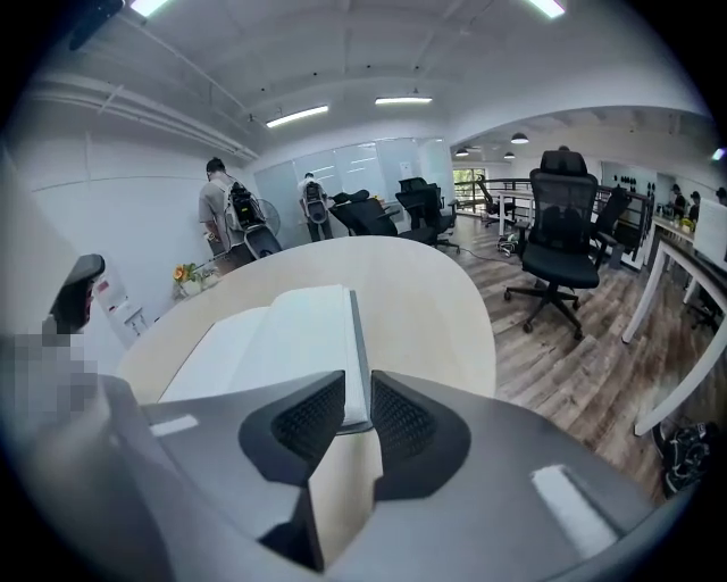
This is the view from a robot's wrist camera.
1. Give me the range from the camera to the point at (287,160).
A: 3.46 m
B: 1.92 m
A
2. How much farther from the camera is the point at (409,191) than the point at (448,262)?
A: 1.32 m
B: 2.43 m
A
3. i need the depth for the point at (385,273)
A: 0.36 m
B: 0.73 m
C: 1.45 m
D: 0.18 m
A
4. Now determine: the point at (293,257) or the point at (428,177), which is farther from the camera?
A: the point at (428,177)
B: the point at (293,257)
A
